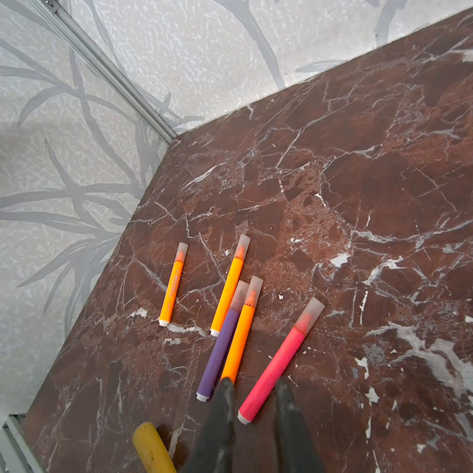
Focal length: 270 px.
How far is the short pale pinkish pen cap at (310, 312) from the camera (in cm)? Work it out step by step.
Physical size ≈ 3.5 cm
Edge pixels: (299, 330), (319, 300)
Apparent size = √((319 - 299)² + (330 - 300)²) = 36 px
Depth = focal length × physical size / apparent size = 270 × 3.5 / 36 = 26.2 cm
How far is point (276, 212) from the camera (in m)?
0.39
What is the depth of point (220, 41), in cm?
55.2
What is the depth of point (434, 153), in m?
0.29
